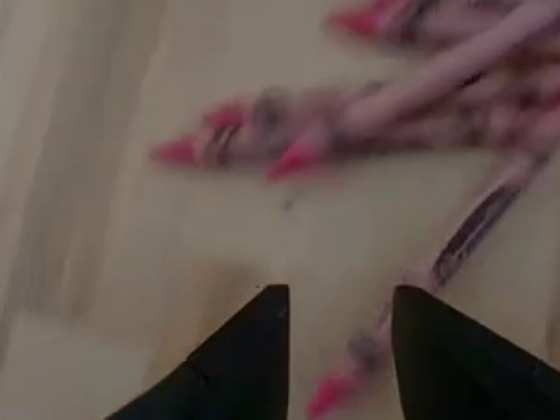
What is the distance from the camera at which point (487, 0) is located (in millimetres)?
146

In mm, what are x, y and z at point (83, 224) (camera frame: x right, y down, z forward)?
(-53, 4, 161)

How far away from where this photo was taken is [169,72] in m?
0.163

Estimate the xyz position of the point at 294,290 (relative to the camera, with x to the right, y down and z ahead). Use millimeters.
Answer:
(4, 20, 147)

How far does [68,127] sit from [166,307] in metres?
0.058

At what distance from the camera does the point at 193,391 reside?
0.218ft

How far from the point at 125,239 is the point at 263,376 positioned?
0.095 m

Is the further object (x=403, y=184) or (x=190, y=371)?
(x=403, y=184)

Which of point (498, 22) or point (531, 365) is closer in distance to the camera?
point (531, 365)

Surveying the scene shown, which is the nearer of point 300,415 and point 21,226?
point 300,415

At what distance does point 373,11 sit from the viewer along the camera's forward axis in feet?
0.499

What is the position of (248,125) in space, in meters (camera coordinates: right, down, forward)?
(-0.008, -0.022, 0.156)

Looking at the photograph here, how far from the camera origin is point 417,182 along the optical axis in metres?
0.146

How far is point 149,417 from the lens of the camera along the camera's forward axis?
0.199 ft

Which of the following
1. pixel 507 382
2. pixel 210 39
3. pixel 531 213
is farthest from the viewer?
pixel 210 39

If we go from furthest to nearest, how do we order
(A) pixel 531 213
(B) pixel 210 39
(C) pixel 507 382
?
(B) pixel 210 39 > (A) pixel 531 213 > (C) pixel 507 382

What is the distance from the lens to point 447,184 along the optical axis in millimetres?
144

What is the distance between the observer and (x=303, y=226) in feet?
0.490

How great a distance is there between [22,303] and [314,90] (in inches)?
3.81

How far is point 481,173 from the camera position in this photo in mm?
143

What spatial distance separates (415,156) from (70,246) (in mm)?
94

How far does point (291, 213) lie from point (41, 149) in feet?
0.242

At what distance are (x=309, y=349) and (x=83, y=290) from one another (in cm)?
6.2
